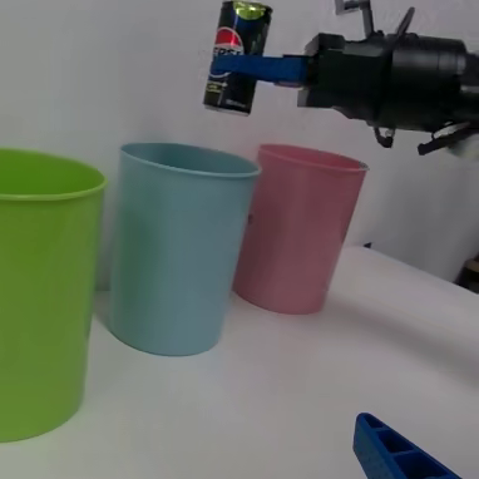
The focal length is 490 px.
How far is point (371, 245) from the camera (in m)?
1.071
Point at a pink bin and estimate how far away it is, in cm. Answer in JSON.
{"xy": [300, 217], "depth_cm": 61.4}
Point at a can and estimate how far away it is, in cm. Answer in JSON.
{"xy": [240, 24], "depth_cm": 41.4}
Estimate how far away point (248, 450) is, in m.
0.429
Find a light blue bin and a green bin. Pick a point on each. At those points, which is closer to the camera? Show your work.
Light blue bin: at (178, 231), depth ≈ 47.4 cm
Green bin: at (3, 270), depth ≈ 33.3 cm
Compare the depths: 33.3 < 47.4
Answer: green bin
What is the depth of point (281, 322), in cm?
65.3
